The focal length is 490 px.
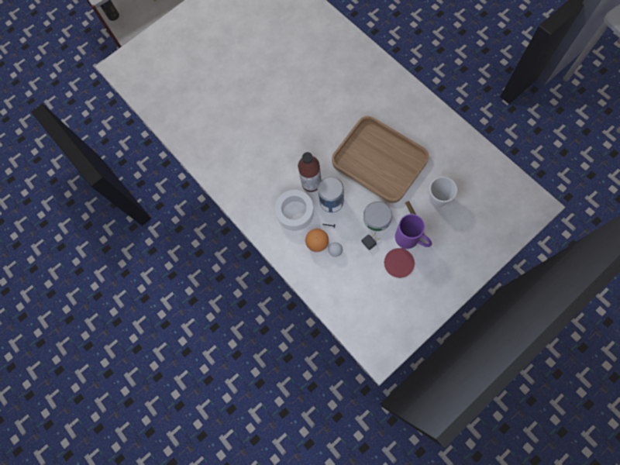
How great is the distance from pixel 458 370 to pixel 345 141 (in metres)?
0.74

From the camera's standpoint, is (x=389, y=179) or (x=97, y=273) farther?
(x=97, y=273)

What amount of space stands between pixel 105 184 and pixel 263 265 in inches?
31.70

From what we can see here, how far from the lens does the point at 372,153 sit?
1533 millimetres

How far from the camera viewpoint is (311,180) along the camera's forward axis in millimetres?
1424

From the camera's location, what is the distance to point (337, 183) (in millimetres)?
1397

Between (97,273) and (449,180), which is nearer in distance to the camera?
(449,180)

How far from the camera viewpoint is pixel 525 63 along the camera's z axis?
227.5cm

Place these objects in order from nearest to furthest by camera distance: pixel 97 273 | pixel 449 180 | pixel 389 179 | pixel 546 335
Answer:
1. pixel 546 335
2. pixel 449 180
3. pixel 389 179
4. pixel 97 273

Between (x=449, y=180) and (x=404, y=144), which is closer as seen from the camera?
(x=449, y=180)

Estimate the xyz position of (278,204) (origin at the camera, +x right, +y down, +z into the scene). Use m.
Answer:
(-0.093, -0.082, 1.456)

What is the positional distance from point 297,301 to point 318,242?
3.262 ft

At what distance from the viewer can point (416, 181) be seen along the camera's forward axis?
1.50 meters

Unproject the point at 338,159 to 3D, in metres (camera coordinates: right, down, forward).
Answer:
(0.088, -0.229, 1.536)

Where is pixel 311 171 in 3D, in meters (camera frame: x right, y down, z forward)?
(0.005, -0.171, 1.383)

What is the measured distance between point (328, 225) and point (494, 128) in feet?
4.87

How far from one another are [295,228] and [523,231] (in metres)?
0.67

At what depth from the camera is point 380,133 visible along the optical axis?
155.1 centimetres

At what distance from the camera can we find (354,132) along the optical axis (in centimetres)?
155.8

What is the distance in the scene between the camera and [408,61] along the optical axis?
268.8 centimetres

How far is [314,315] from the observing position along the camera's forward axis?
91.28 inches

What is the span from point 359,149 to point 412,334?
0.58m

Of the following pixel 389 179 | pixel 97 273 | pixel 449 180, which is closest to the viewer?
pixel 449 180
